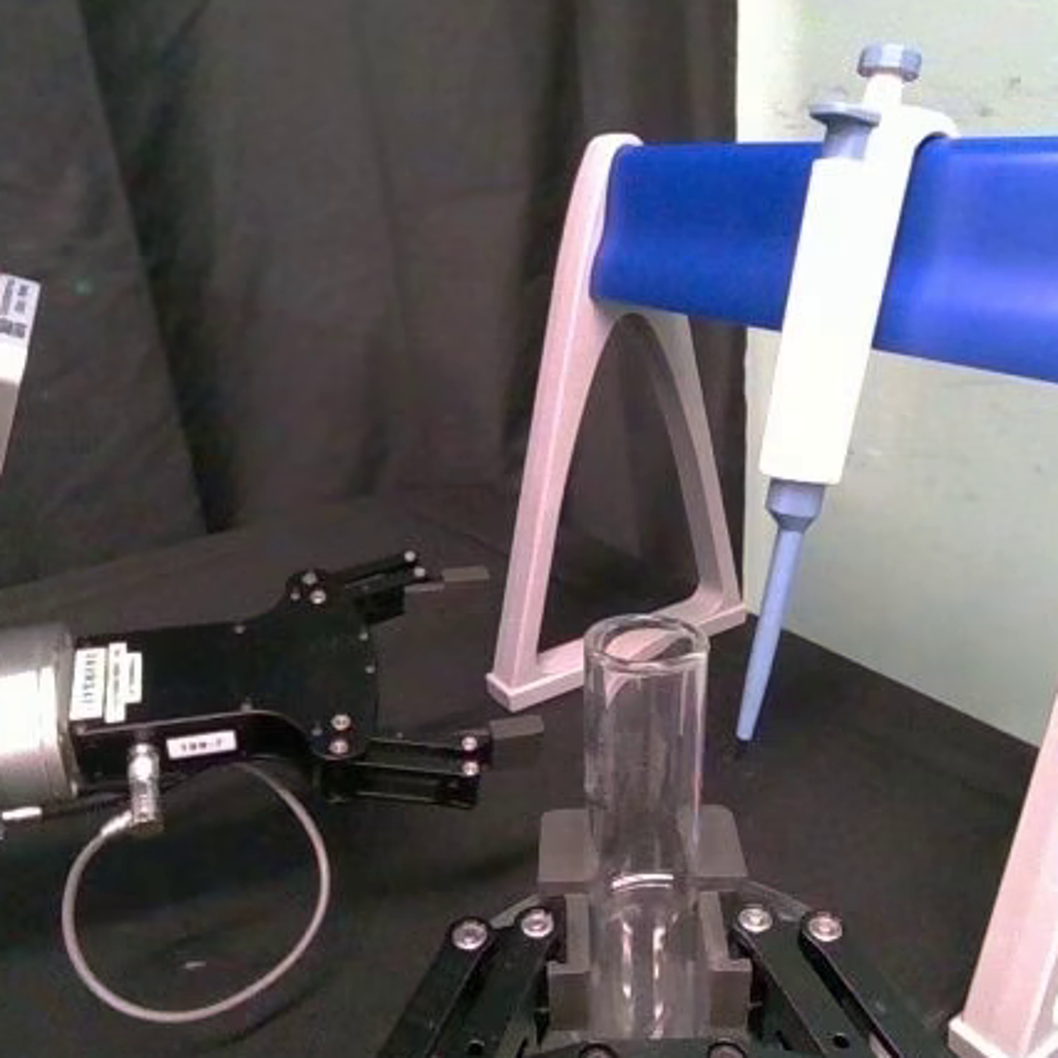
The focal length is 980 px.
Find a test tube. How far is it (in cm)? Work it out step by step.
Location: (659, 818)
Edges: (592, 827), (696, 827)
Apparent size = 696 − 592 = 104 px
True size ≈ 1.5 cm
Depth = focal length × true size ÷ apparent size = 980 × 1.5 ÷ 104 = 14.1 cm
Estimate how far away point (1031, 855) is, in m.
0.294
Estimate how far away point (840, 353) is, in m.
0.318
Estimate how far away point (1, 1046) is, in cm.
33.6
